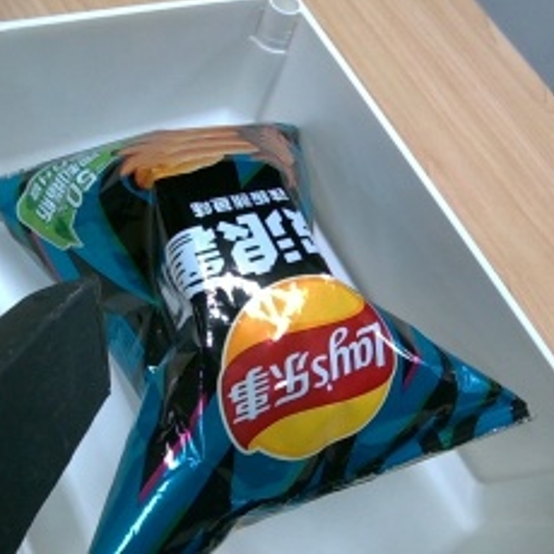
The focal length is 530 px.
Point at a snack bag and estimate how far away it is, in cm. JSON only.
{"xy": [304, 393], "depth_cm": 15.5}
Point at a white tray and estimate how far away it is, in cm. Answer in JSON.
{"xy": [13, 92], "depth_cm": 23.4}
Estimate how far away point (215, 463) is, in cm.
14.7
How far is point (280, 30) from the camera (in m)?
0.279
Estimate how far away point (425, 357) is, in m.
0.178
